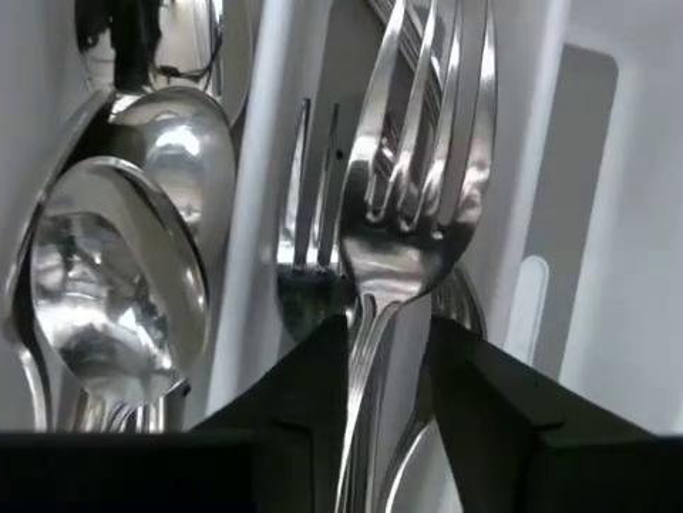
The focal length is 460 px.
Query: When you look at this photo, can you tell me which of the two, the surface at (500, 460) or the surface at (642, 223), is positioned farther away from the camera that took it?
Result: The surface at (642, 223)
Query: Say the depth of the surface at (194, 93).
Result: 116 mm
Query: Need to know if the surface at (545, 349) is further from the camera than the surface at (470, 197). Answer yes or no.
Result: Yes
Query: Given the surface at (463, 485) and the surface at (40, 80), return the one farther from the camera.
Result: The surface at (40, 80)
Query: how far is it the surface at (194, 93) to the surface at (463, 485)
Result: 107 mm
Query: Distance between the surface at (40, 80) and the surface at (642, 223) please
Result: 165 mm
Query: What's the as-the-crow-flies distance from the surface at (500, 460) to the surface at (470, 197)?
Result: 58 mm
